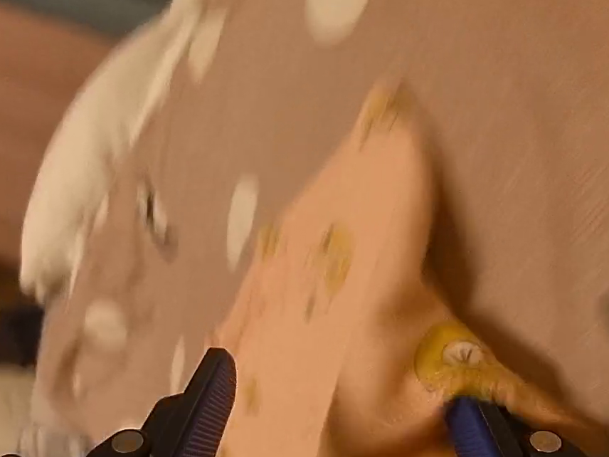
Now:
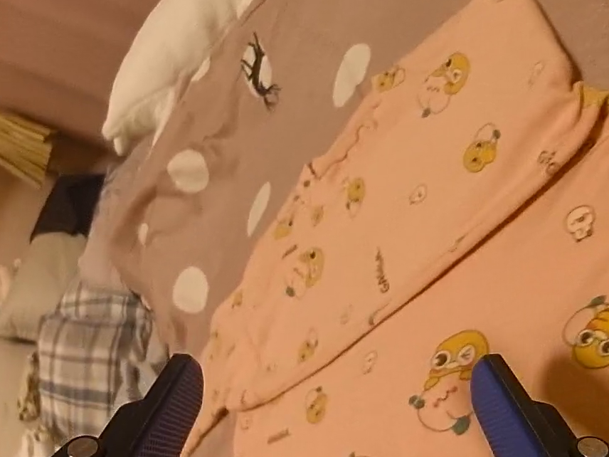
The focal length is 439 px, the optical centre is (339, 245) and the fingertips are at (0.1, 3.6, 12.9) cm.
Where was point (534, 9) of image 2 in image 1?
[416, 149]
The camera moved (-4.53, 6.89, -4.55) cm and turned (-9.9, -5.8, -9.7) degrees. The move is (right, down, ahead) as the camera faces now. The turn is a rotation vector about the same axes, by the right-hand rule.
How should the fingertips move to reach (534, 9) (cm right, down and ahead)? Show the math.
Match in image 1: (416, 149)
Lens distortion: too large to triangulate
Depth ≈ 18.9 cm
Right of the camera ≈ 10.2 cm
Down from the camera ≈ -12.3 cm
From the fingertips = (right, down, depth) − fingertips = (10.2, -12.3, 18.9) − (0.1, 3.6, 12.9) = (10.1, -15.9, 6.0) cm
Between the fingers? no
